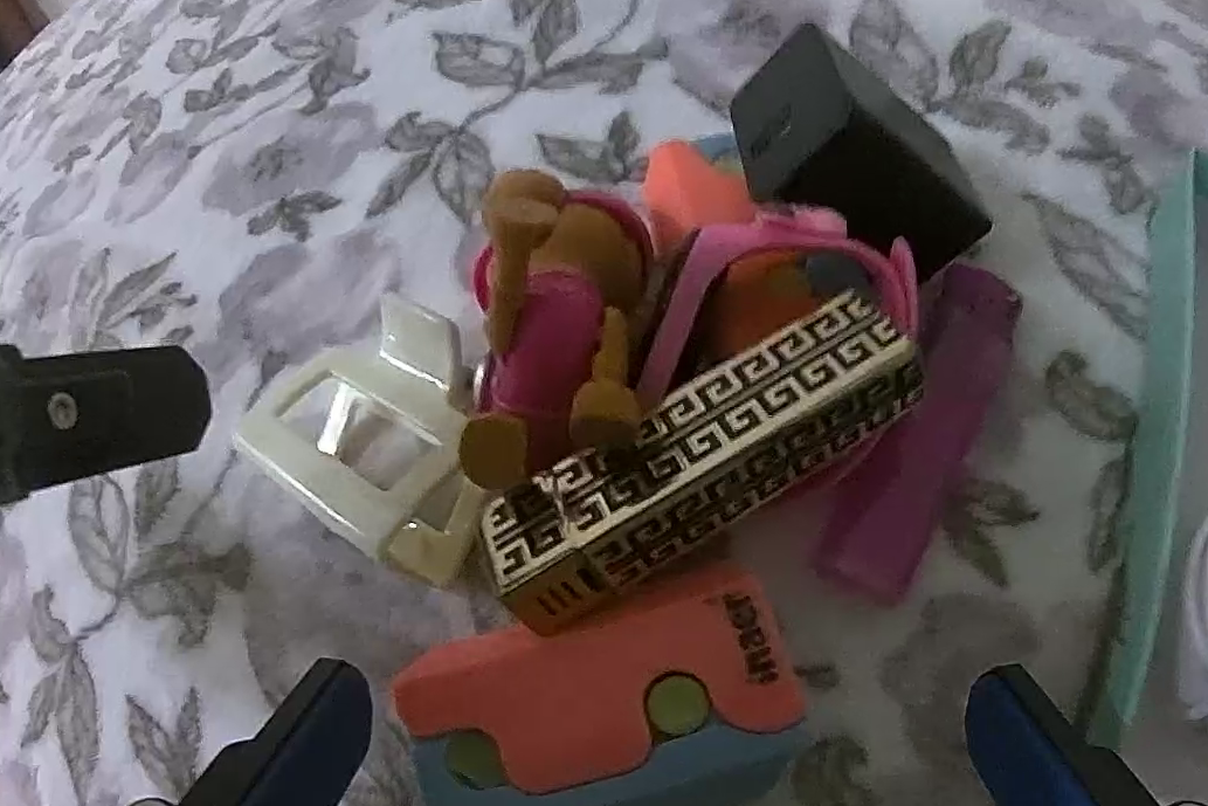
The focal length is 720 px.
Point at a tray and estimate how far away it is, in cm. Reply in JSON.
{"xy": [1160, 450], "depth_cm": 11.8}
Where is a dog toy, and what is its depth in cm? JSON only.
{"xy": [558, 322], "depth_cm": 12.1}
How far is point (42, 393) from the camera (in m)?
0.07
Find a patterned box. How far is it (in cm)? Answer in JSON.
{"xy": [710, 450], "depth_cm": 11.5}
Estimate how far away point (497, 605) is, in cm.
14.5
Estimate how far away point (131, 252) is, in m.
0.21
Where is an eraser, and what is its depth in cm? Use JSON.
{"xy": [605, 725], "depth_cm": 11.4}
